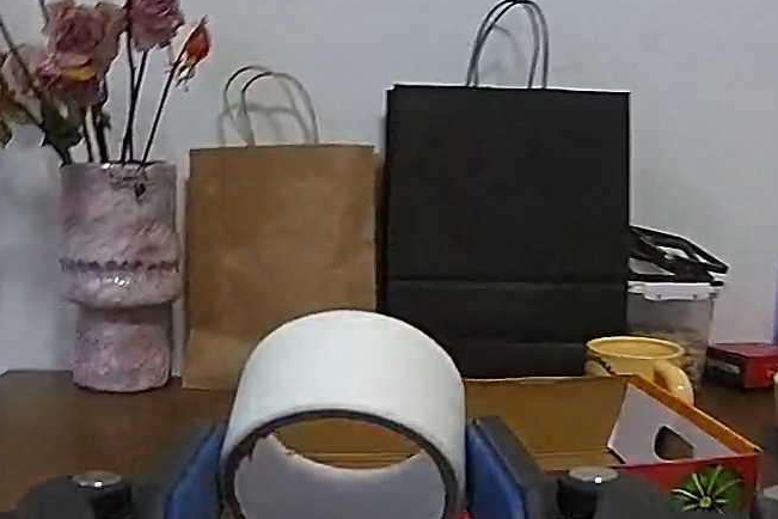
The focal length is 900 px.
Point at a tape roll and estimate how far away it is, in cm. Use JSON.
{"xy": [375, 368], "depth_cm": 14.2}
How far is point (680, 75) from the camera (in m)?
1.007
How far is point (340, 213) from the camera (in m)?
0.946
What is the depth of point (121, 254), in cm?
89.0
